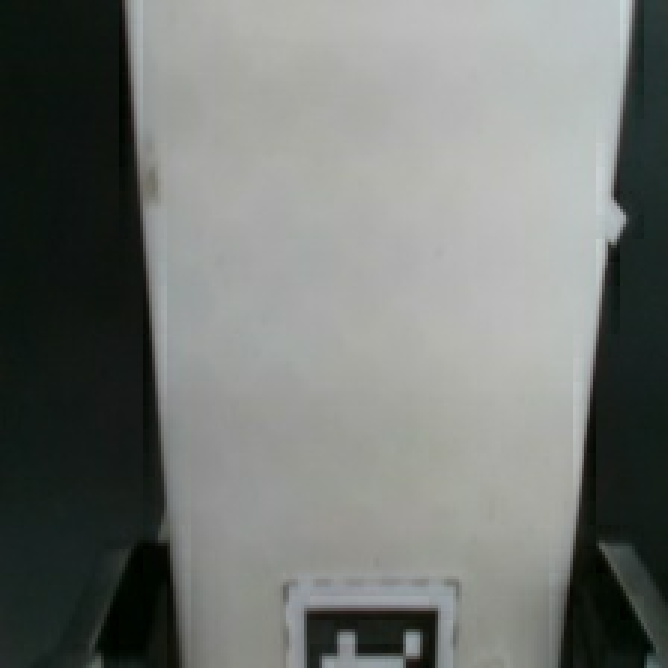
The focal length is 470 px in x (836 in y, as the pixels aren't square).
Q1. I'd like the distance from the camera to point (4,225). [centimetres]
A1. About 20.0 centimetres.

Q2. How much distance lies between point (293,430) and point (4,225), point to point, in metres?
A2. Just about 0.191 metres.

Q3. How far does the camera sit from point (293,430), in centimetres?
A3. About 7.0 centimetres.

